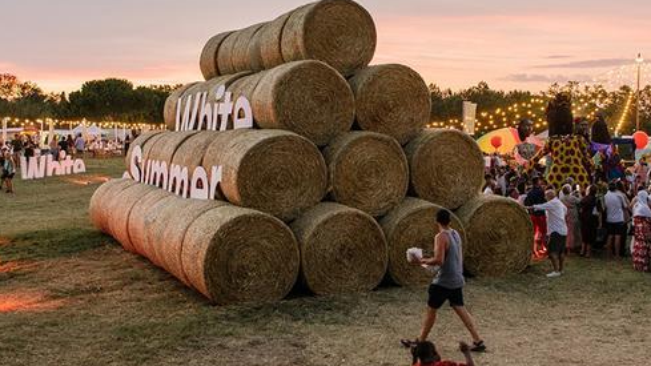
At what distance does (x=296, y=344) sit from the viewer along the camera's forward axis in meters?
9.63

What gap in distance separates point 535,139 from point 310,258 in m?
23.7

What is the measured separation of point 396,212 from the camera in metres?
13.0

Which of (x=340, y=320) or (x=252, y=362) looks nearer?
(x=252, y=362)

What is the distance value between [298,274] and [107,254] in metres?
5.74

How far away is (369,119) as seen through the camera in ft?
44.8

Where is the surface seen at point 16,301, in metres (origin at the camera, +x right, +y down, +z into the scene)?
(-4.77, 1.83, 11.96)

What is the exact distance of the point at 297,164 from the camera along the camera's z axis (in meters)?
12.4

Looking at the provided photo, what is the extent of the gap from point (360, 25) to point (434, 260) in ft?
20.2

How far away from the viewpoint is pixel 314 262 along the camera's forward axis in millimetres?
11879

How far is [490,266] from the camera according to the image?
13.7 metres

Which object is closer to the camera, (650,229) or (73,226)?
(650,229)

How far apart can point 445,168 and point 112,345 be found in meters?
6.73

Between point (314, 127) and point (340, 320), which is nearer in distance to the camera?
point (340, 320)

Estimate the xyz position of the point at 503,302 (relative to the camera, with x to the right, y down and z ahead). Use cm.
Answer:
(276, 185, 1197)

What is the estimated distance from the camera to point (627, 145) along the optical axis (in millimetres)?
32575

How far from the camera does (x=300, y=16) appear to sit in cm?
1382

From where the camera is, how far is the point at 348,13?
45.8 ft

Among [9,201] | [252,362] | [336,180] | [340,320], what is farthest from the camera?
[9,201]

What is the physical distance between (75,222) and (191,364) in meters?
12.6

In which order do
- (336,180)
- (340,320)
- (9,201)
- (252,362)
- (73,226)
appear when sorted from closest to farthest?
(252,362) < (340,320) < (336,180) < (73,226) < (9,201)

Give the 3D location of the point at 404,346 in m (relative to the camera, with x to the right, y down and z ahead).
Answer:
(0.94, 1.95, 9.23)

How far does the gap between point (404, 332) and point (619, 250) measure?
7.72 meters
